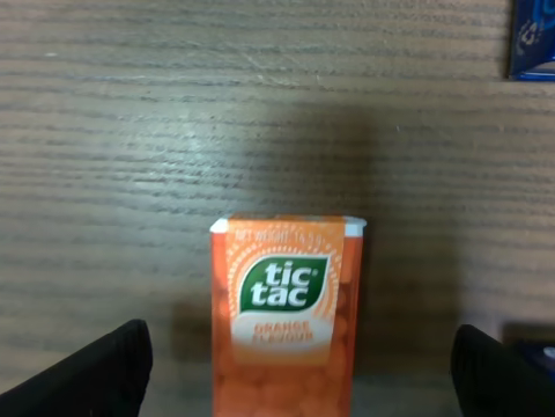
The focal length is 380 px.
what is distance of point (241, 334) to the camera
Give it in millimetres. 90 mm.
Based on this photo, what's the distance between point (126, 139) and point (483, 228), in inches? 4.1 in.
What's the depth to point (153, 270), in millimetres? 108 mm.
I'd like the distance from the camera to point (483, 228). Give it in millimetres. 108 mm.
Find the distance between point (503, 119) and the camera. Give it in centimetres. 10.5 cm.
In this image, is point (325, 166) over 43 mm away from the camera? Yes.
